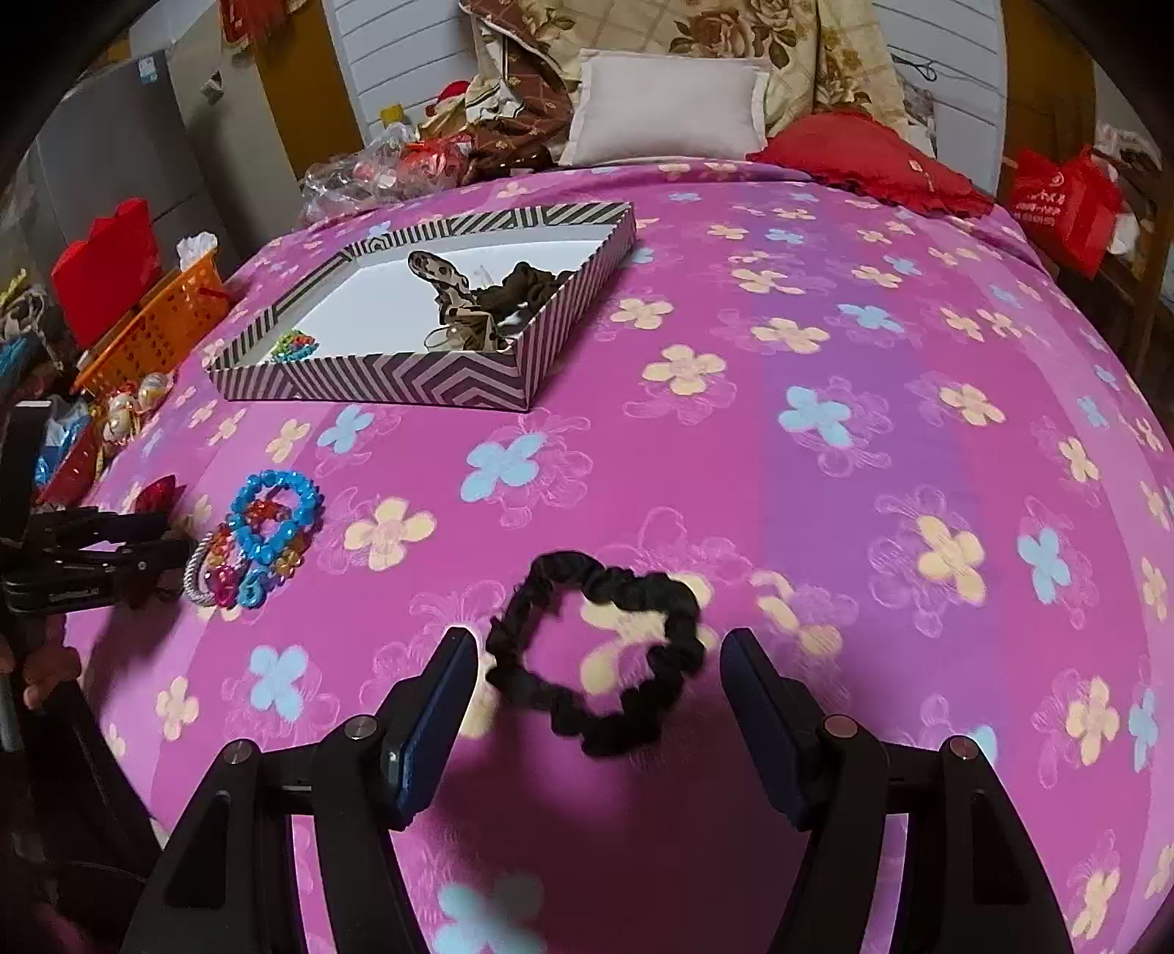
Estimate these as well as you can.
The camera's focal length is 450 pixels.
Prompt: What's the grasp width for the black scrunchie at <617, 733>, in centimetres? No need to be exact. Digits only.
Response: 6

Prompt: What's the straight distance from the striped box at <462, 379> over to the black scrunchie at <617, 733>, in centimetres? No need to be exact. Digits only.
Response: 17

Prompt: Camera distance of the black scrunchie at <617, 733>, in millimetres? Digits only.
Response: 120

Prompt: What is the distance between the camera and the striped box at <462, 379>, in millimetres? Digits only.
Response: 204

